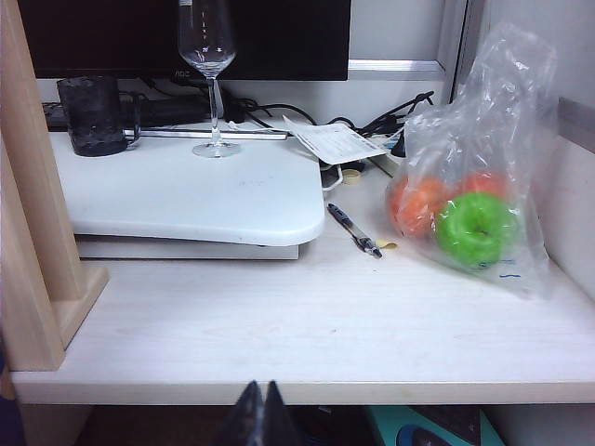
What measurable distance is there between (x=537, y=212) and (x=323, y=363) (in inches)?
13.38

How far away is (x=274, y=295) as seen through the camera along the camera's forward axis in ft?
1.382

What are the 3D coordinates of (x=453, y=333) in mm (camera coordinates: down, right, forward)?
(100, 134, 379)

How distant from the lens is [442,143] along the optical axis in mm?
454

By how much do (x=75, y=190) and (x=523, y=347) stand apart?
1.657 ft

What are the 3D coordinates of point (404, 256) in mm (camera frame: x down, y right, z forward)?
(41, 119, 492)

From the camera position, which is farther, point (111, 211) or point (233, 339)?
point (111, 211)

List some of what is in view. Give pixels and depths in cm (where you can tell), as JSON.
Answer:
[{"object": "wine glass", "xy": [208, 56]}, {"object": "desk", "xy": [307, 325], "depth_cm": 38.5}, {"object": "dark cup", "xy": [91, 114], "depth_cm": 58.3}, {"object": "white platform", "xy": [204, 200], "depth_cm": 48.5}, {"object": "clear plastic bag", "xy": [483, 139]}]

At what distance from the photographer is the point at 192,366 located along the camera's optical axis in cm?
34.0

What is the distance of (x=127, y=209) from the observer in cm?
46.4

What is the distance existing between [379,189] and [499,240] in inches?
10.42

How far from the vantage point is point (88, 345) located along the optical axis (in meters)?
0.359

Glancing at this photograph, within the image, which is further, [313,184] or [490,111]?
[313,184]

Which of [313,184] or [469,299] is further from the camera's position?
[313,184]

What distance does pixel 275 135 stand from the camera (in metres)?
0.706

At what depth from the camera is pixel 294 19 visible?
66.5cm

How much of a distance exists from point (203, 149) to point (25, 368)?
1.286 ft

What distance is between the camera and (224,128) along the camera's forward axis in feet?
2.459
